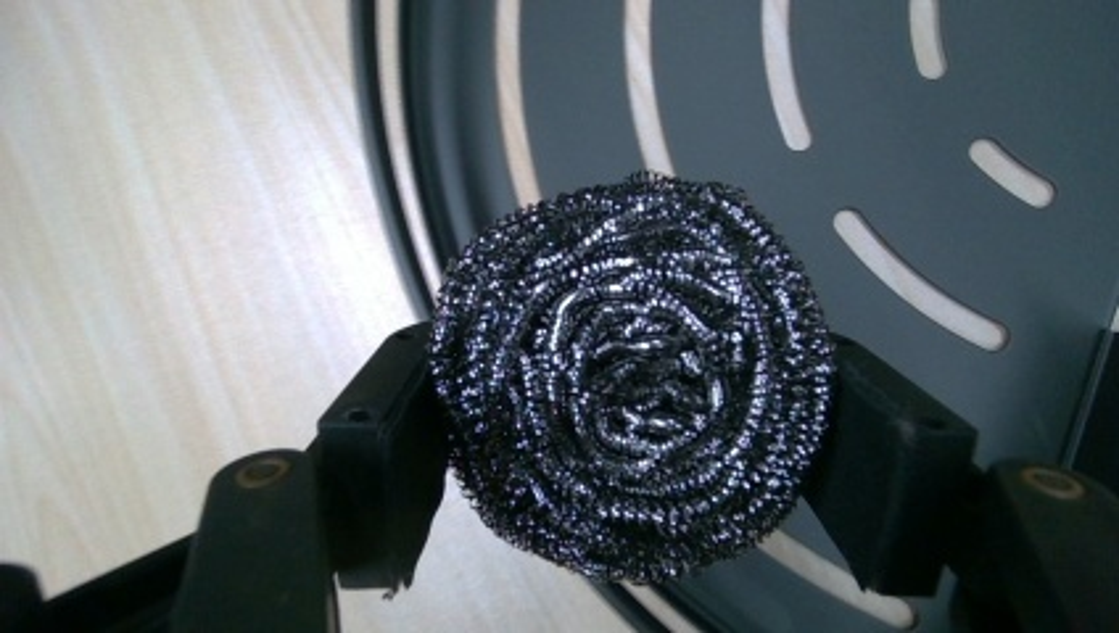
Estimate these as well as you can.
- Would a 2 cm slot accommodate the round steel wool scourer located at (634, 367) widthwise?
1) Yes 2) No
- 2) No
